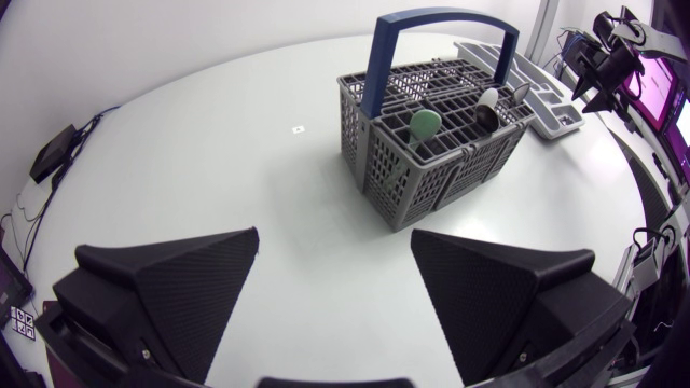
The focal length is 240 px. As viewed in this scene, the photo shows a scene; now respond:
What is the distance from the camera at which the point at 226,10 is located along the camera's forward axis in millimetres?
477

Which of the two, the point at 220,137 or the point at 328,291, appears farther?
the point at 220,137

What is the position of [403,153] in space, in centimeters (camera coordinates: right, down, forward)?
(5.3, -1.7, 18.2)

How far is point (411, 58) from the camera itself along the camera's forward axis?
0.56m

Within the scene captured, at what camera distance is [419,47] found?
1.998ft

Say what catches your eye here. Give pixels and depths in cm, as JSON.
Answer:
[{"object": "basket", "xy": [442, 140], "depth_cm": 19.6}]

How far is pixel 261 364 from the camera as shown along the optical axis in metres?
0.18

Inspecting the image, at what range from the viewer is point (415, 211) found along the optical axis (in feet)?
0.80

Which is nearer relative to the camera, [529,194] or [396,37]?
[396,37]

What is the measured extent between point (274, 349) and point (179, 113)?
0.47 metres

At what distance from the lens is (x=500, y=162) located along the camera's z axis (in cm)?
27.6

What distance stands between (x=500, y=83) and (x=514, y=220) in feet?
0.62

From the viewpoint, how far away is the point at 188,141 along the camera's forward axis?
37.5cm

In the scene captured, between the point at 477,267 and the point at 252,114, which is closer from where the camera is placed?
the point at 477,267

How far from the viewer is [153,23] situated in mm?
402

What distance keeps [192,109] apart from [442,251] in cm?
51.7

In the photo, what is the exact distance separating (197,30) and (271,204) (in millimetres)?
535

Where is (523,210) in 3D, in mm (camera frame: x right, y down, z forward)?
(274, 51, 276)
